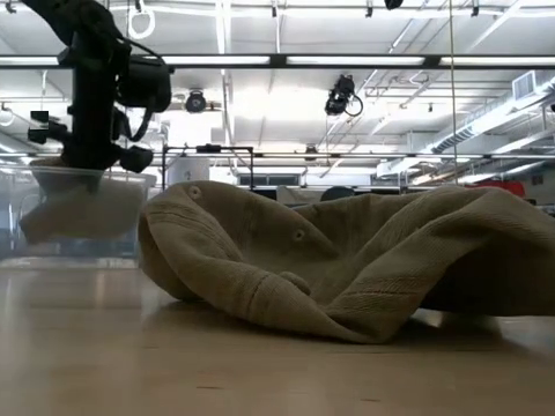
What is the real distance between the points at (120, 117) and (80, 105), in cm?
8.2
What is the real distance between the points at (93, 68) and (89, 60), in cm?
1.2
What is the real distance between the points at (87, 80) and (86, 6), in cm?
9.8
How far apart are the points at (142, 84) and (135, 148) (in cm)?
9.4
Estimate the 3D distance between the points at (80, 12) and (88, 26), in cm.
2.5
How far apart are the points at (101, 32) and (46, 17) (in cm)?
8.1
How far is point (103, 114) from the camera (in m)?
0.531
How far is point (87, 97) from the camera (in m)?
0.510
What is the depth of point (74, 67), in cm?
49.0
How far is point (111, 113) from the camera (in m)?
0.544
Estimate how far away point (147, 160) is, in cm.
56.0
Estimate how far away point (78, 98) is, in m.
0.514
